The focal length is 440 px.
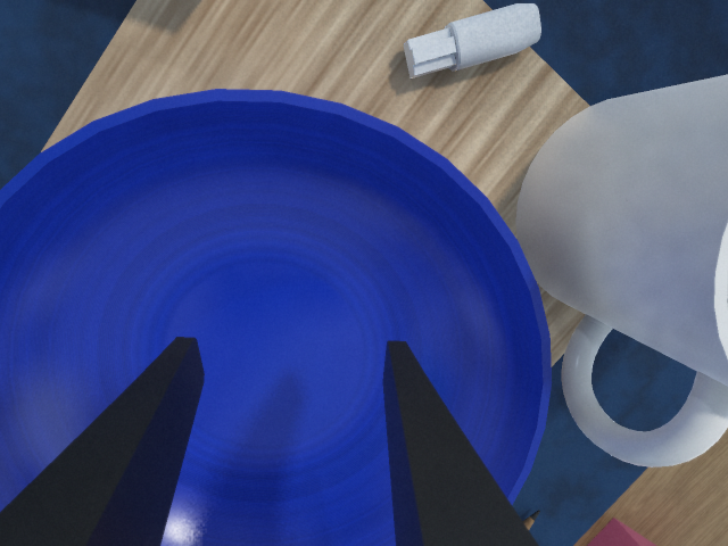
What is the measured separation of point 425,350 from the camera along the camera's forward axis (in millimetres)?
179

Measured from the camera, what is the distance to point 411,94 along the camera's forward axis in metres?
0.165

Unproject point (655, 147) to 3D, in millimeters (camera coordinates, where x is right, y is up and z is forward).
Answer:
(76, 33, 123)

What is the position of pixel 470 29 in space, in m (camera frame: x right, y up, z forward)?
(0.035, 0.081, 0.150)

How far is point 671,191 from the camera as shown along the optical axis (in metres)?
0.113

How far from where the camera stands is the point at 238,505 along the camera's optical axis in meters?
0.182

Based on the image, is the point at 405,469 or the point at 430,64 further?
the point at 430,64

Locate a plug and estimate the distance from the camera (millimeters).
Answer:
[474,40], 151 millimeters

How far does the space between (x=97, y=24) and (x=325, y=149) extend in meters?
0.093

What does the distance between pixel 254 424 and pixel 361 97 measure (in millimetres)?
138

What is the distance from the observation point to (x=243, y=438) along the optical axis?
0.183m

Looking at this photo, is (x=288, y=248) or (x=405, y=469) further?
(x=288, y=248)

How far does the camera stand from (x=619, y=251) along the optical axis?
0.421 ft

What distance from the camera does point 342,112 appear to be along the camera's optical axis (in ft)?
0.393

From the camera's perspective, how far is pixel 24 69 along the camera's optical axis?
0.143m

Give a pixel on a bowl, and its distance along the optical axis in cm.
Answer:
(267, 303), 17.1 cm

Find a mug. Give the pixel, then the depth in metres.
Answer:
(666, 241), 0.113 metres

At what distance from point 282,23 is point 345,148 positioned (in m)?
0.057

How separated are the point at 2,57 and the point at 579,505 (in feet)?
1.014
